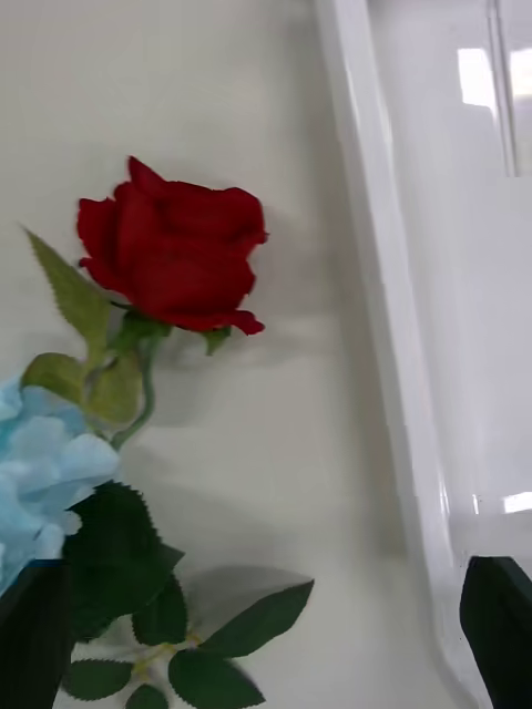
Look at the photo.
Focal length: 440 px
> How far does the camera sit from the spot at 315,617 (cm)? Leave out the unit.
25.3
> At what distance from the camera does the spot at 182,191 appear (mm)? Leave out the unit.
181
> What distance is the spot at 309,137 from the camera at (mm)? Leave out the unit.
214
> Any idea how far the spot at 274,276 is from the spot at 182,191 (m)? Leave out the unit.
0.066
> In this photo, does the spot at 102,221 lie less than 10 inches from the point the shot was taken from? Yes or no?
yes
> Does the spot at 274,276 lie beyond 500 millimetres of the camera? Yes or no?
no
